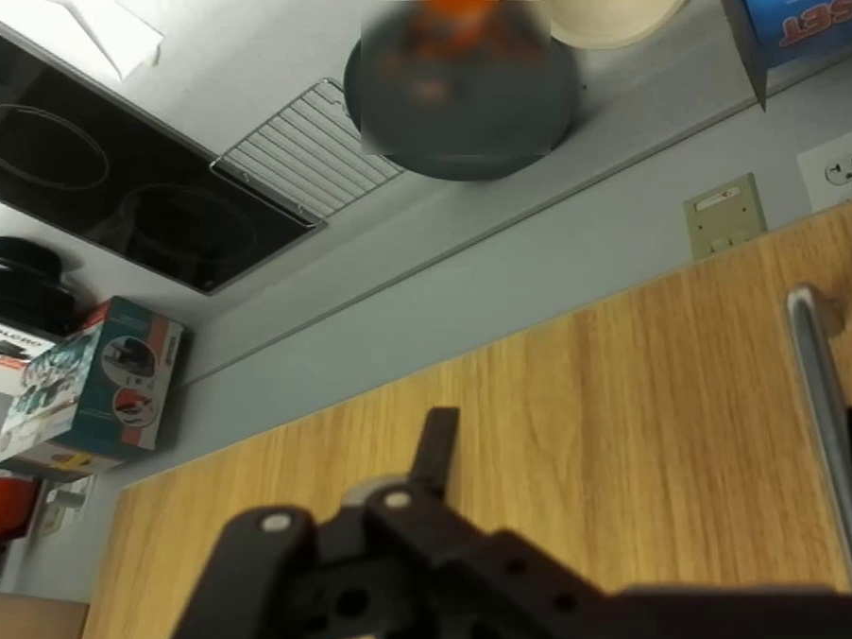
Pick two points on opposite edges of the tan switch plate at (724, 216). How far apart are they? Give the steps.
Real size ≈ 7.0 cm
Edge pixels: (688, 233), (760, 201)
Size in pixels = √((760 - 688)² + (233 - 201)²) = 79 px
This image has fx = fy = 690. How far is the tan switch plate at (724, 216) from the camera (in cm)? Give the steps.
Distance from the camera = focal length · real size / size in pixels = 690 · 7.0 / 79 = 61.1 cm
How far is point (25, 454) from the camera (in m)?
1.132
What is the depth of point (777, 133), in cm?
65.3
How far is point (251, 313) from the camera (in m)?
1.172
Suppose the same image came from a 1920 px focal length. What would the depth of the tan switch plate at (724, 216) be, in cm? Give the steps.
Distance from the camera = focal length · real size / size in pixels = 1920 · 7.0 / 79 = 170.1 cm
